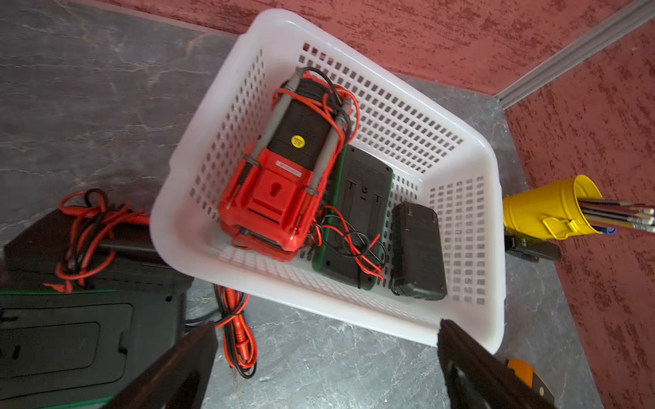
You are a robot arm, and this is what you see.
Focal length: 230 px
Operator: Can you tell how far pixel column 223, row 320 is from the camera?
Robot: ~228 millimeters.
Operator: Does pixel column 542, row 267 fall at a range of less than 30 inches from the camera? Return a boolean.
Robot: True
